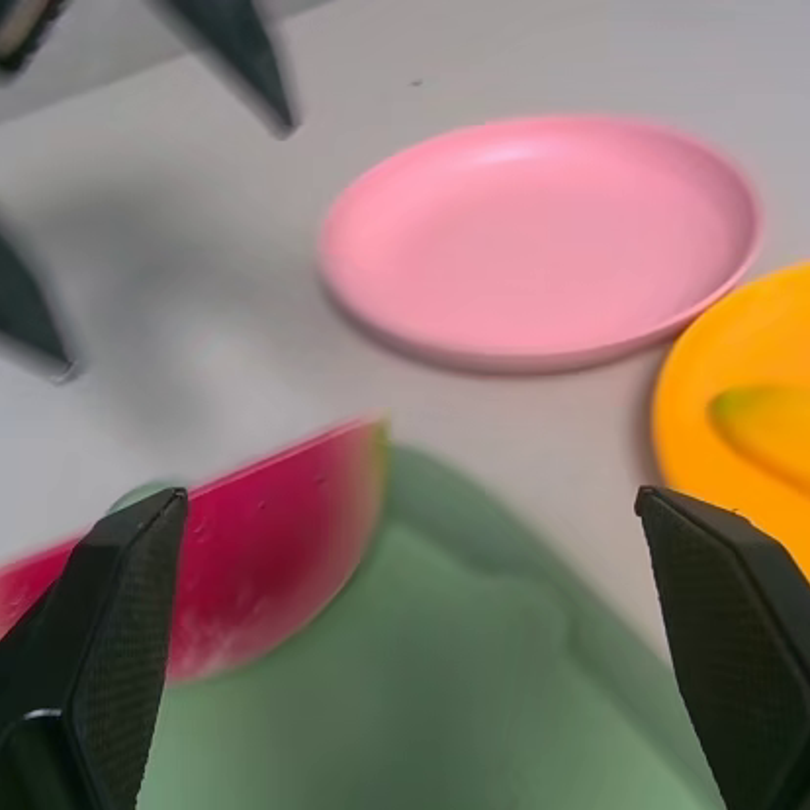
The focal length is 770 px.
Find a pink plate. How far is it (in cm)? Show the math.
Location: (537, 243)
Endpoints: (321, 268), (759, 220)
Apparent size = √((759 − 321)² + (268 − 220)²) = 441 px
Actual size ≈ 18.8 cm
Depth = focal length × actual size ÷ apparent size = 770 × 18.8 ÷ 441 = 32.8 cm
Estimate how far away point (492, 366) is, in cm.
31.2
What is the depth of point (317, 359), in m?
0.339
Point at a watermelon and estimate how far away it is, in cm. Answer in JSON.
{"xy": [278, 533], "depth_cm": 23.2}
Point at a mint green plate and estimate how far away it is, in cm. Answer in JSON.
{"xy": [466, 703], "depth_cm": 22.2}
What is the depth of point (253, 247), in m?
0.410
